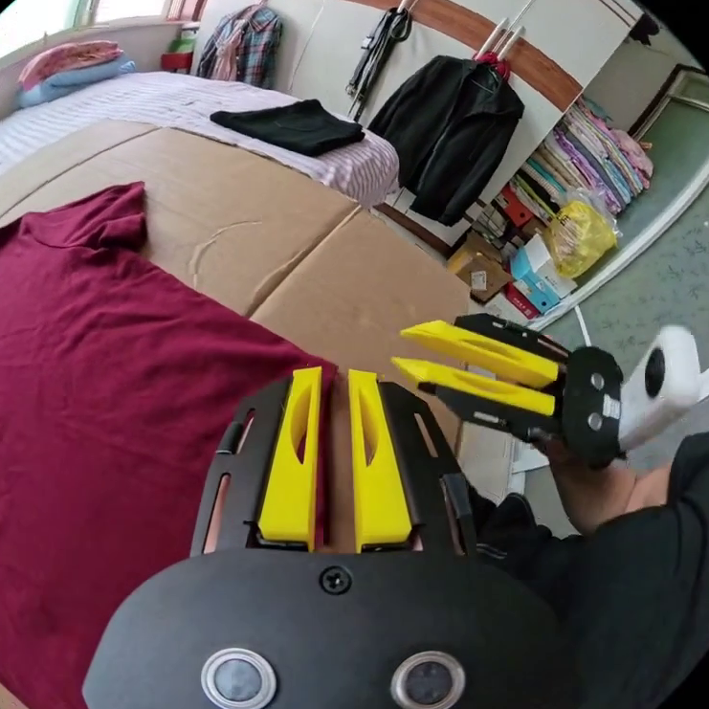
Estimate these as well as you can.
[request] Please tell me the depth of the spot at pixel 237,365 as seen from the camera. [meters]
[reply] Its depth is about 0.274m.
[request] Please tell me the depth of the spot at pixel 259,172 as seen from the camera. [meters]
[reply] Its depth is about 0.485m.
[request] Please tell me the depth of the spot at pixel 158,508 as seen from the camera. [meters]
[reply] Its depth is about 0.177m.
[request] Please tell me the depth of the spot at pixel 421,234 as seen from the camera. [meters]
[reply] Its depth is about 2.133m.
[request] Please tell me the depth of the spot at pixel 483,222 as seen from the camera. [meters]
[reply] Its depth is about 2.077m.
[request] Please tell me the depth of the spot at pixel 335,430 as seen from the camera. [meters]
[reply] Its depth is about 0.299m.
